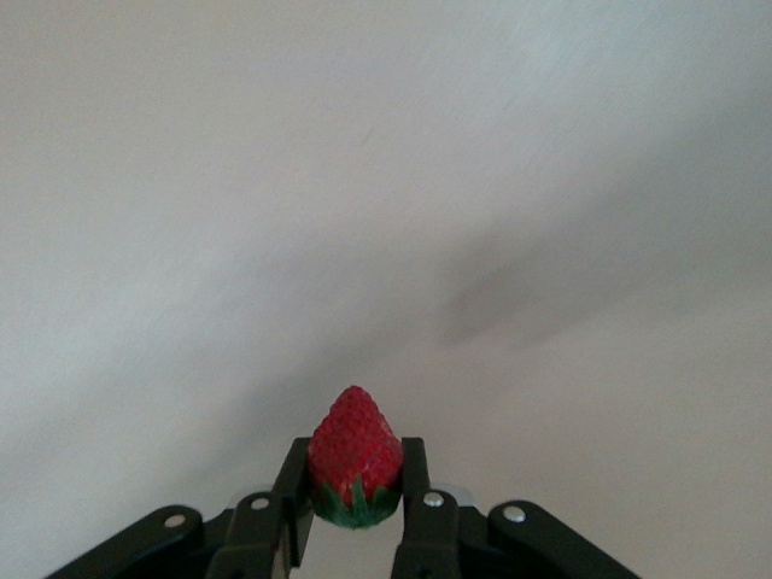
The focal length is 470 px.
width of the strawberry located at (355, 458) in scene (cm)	3
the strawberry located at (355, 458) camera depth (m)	0.13
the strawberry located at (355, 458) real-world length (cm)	4
